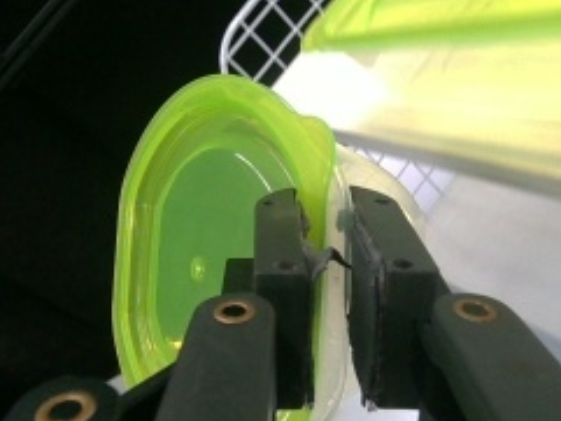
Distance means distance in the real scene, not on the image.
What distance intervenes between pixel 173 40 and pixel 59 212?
0.487m

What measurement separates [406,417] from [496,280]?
0.390 feet

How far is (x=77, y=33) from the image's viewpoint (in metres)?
1.076

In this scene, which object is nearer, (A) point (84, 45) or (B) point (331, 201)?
(B) point (331, 201)

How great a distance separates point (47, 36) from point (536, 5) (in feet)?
3.633

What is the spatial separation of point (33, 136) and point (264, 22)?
60.9cm

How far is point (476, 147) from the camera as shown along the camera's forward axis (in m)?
0.181

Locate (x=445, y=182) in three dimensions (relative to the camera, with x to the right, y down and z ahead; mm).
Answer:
(154, -26, 473)

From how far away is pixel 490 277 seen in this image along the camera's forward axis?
366mm

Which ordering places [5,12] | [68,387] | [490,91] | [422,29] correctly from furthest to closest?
[5,12]
[490,91]
[422,29]
[68,387]

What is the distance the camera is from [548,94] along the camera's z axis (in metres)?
0.172

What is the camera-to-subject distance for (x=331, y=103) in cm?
28.0

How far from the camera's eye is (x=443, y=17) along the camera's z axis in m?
0.155

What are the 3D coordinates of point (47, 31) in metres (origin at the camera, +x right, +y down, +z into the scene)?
(-0.473, -0.364, 1.014)

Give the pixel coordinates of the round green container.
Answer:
(192, 273)

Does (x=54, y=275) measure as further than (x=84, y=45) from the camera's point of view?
Yes

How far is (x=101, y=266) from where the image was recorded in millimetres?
1265

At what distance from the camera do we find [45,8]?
3.314 ft
